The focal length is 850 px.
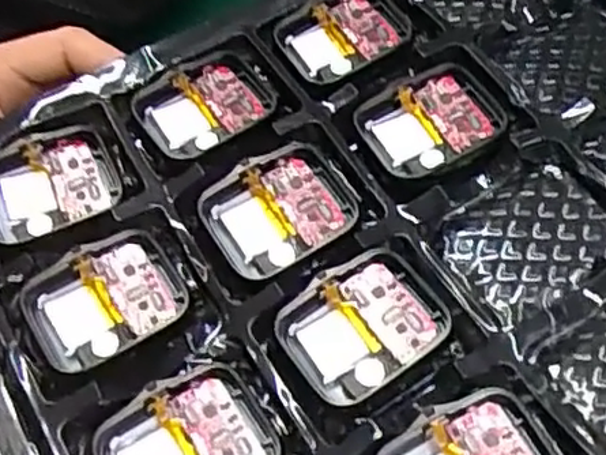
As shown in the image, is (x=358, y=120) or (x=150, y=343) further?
(x=358, y=120)

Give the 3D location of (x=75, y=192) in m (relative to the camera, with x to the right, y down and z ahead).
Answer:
(-0.072, -0.011, 0.270)

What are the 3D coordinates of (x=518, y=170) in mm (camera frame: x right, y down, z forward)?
(67, -17, 260)

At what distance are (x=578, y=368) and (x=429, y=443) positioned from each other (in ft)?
0.153

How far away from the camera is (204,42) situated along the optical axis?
0.986 feet

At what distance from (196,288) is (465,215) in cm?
8.3

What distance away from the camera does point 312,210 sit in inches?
10.18

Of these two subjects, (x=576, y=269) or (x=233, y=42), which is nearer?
(x=576, y=269)

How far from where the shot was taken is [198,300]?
0.247m

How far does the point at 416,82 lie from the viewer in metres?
0.279

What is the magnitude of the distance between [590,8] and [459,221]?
4.07 inches

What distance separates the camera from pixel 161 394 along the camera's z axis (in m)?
0.229

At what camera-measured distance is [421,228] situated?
0.252 meters

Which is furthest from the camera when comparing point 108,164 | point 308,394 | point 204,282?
point 108,164

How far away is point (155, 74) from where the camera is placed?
11.54 inches

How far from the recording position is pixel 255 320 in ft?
0.789

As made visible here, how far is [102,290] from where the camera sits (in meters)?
0.248

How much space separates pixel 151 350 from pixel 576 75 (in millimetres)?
163

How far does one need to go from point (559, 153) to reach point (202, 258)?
11.4 centimetres

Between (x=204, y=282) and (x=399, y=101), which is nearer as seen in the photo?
(x=204, y=282)

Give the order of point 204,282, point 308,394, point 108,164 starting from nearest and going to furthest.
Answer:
1. point 308,394
2. point 204,282
3. point 108,164

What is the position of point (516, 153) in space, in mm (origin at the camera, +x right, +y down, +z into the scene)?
(66, -23, 259)

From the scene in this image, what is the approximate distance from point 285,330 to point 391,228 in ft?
0.144
